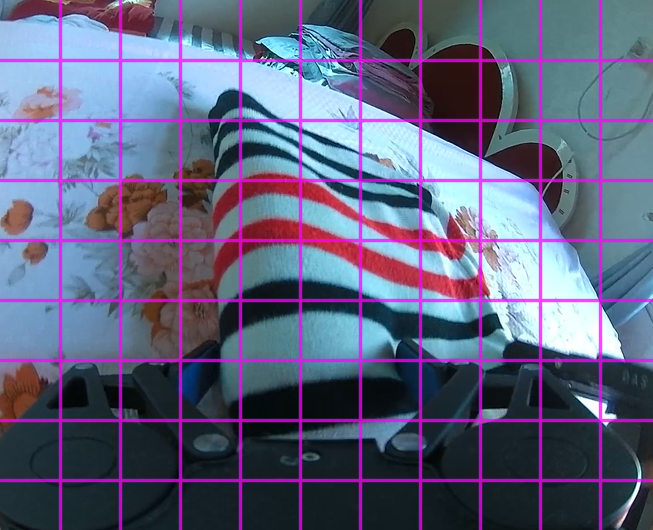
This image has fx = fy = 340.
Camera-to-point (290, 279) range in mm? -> I'd estimate 133 mm.
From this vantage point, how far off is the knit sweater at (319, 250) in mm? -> Looks like 150 mm.
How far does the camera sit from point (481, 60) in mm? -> It's about 1124 mm away.
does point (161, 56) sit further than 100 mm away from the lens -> Yes
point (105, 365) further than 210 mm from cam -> No
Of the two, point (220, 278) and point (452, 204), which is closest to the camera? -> Point (220, 278) is the nearer one.
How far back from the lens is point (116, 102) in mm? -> Approximately 224 mm.
